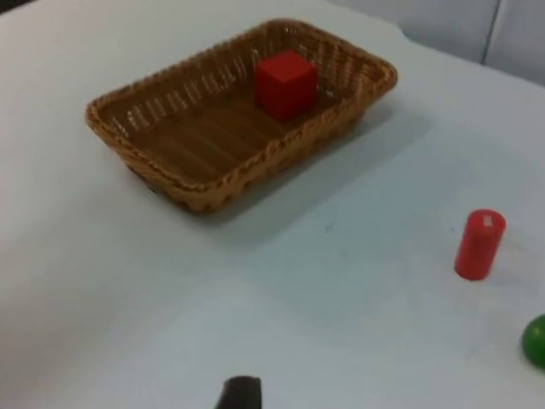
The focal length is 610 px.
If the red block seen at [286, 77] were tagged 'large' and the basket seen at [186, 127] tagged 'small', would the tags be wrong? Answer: yes
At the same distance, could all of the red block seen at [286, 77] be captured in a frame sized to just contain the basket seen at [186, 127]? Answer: yes
